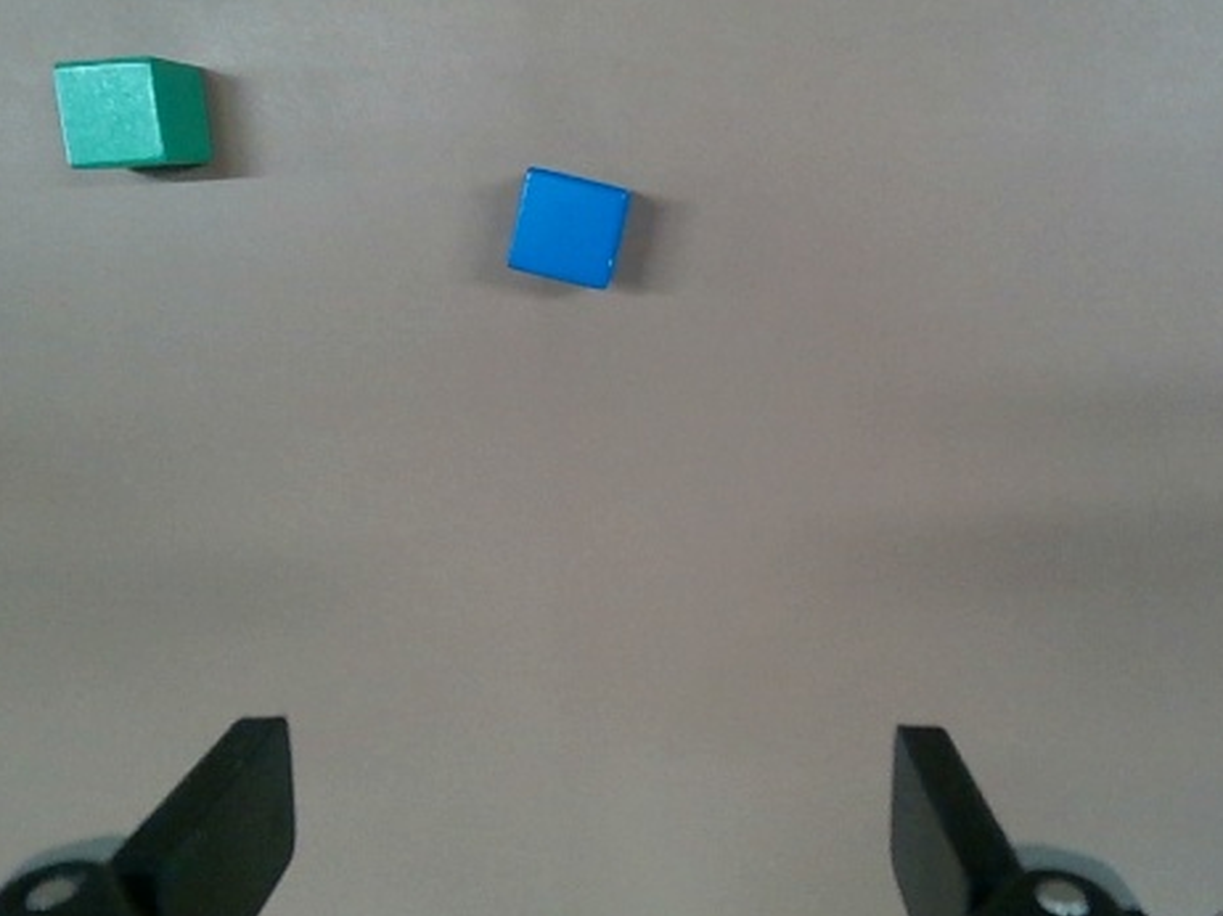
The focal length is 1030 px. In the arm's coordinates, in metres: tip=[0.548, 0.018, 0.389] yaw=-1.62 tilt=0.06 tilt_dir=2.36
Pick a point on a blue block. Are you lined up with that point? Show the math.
Blue block: at (570, 229)
Spot straight below the gripper: (674, 371)
Gap right in the picture ≈ -0.044 m
Gap up in the picture ≈ 0.077 m
Picture right, in the arm's axes = (cos(yaw), sin(yaw)) = (cos(-1.62), sin(-1.62)) = (-0.049, -0.999)
Picture up, in the arm's axes = (-sin(yaw), cos(yaw)) = (0.999, -0.049)
Move = gap right · picture right + gap up · picture up = -0.044 · (-0.049, -0.999) + 0.077 · (0.999, -0.049) = (0.079, 0.040) m
Target = tip + move = (0.548, 0.018) + (0.079, 0.040) = (0.627, 0.058) m
Distance to move = √(0.079² + 0.040²) = 0.089 m
Lined up (within 0.02 m)? 0.089 ≥ 0.02, so no
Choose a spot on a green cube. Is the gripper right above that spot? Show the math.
Green cube: at (131, 109)
Spot straight below the gripper: (674, 371)
Gap right in the picture ≈ -0.257 m
Gap up in the picture ≈ 0.137 m
Picture right, in the arm's axes = (cos(yaw), sin(yaw)) = (cos(-1.62), sin(-1.62)) = (-0.049, -0.999)
Picture up, in the arm's axes = (-sin(yaw), cos(yaw)) = (0.999, -0.049)
Move = gap right · picture right + gap up · picture up = -0.257 · (-0.049, -0.999) + 0.137 · (0.999, -0.049) = (0.149, 0.250) m
Target = tip + move = (0.548, 0.018) + (0.149, 0.250) = (0.697, 0.268) m
Distance to move = √(0.149² + 0.250²) = 0.291 m
Lined up (within 0.02 m)? 0.291 ≥ 0.02, so no
